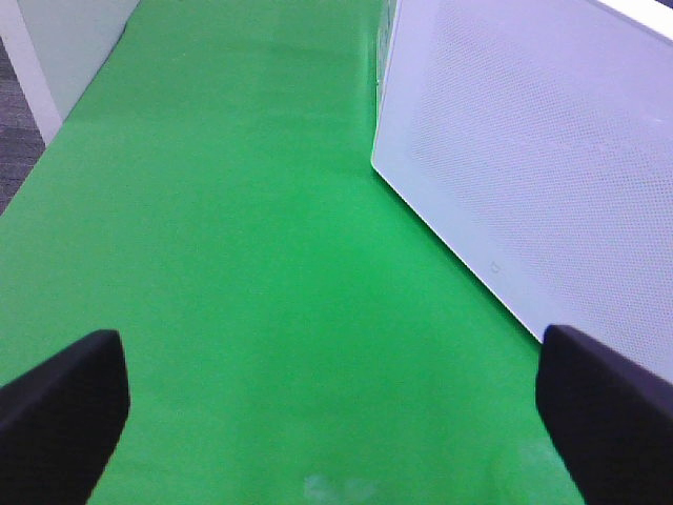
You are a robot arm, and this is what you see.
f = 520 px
sensor-to-spot at pixel (x=258, y=62) distance ... 675 millimetres.
extra depth of the spot at pixel (x=27, y=257) over the spot at pixel (x=566, y=423) ... 343 millimetres.
3D dist the spot at pixel (x=566, y=423) to the spot at pixel (x=258, y=62) ... 638 millimetres.
